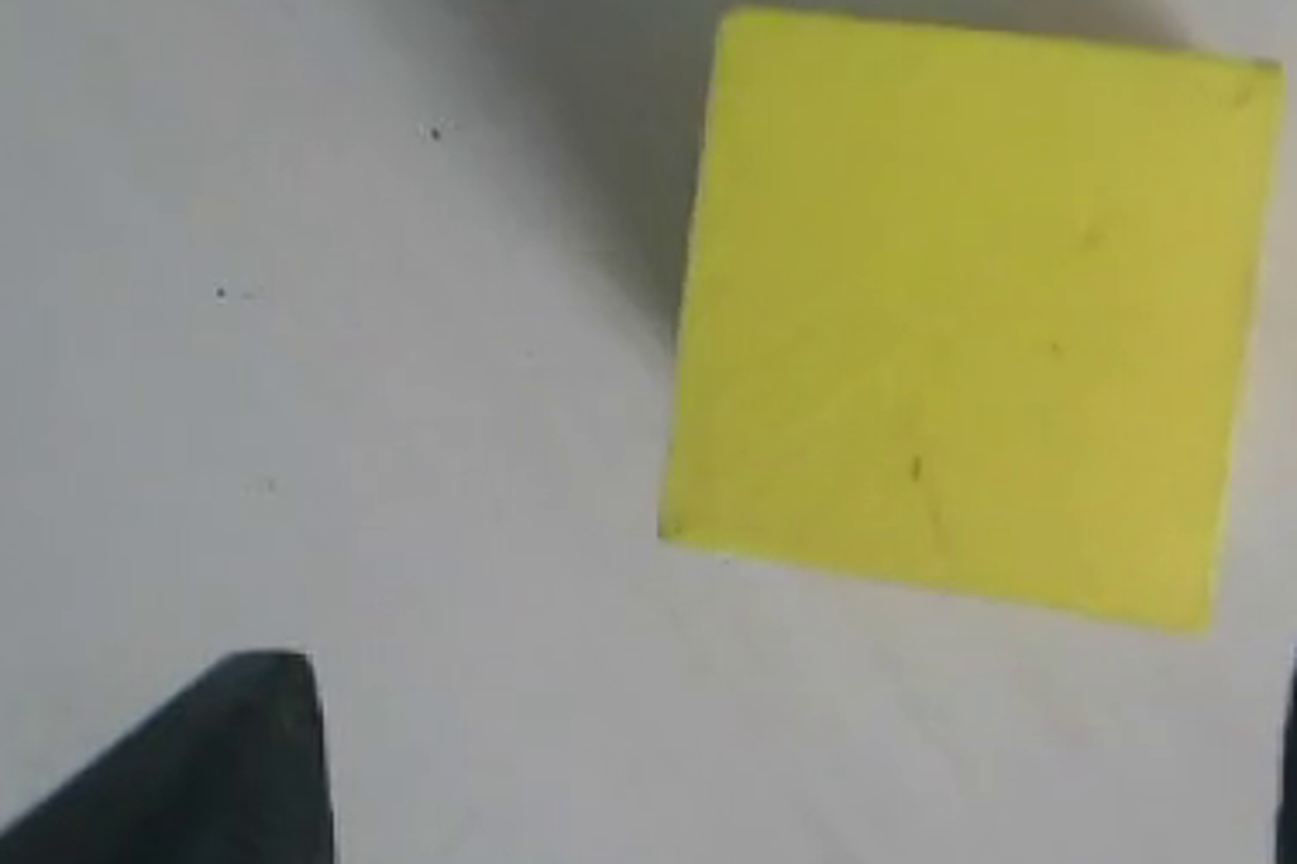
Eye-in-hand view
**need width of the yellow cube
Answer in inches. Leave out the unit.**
2.3

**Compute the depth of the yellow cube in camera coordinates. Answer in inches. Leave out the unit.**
6.9

